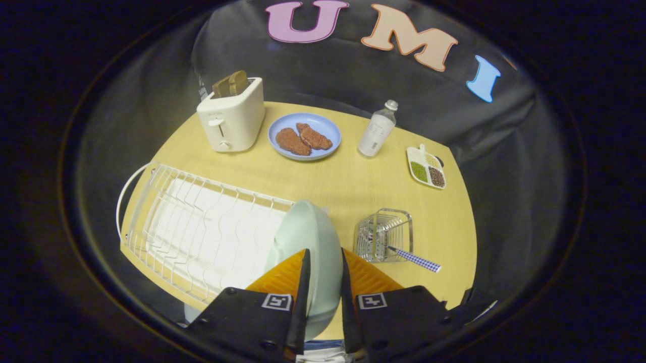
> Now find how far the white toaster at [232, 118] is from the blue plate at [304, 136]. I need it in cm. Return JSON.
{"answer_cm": 20.9}
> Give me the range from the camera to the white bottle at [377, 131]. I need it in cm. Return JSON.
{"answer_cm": 37.3}
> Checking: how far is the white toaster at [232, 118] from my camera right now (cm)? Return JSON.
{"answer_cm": 30.0}
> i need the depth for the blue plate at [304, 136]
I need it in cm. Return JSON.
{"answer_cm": 44.2}
